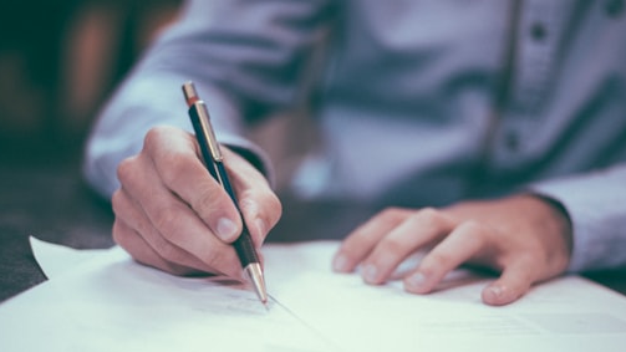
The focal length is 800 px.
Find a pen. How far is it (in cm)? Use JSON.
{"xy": [222, 178], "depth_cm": 44.5}
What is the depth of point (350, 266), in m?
0.493
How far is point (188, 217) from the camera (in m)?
0.430
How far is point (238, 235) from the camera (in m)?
0.420
